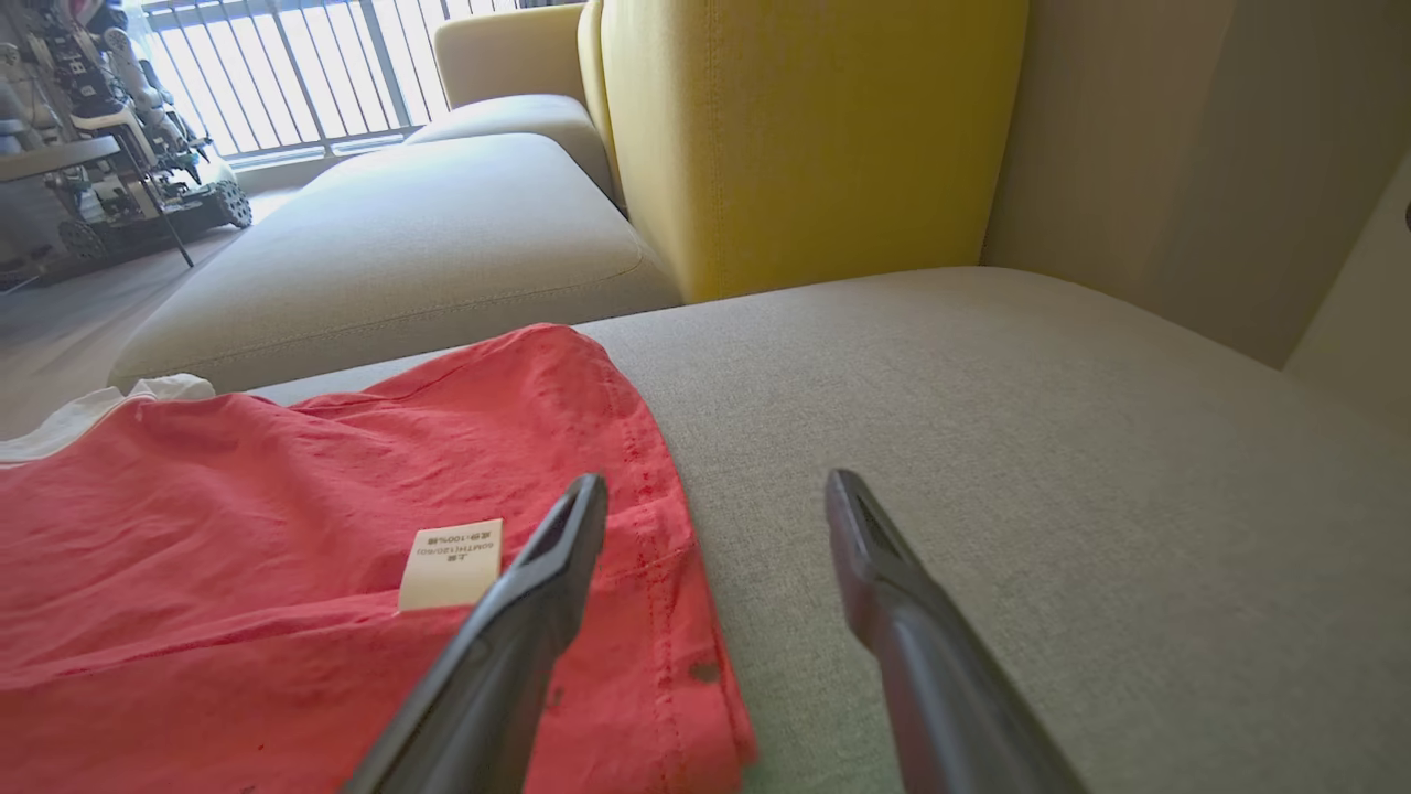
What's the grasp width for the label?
Just about 28 millimetres.

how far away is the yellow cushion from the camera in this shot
Estimated at 460 millimetres.

